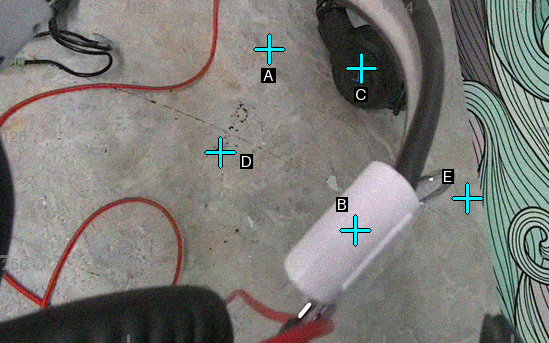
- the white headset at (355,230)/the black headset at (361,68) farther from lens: the black headset
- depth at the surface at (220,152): 47 centimetres
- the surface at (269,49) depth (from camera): 51 centimetres
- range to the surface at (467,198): 66 centimetres
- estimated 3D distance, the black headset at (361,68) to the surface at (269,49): 11 centimetres
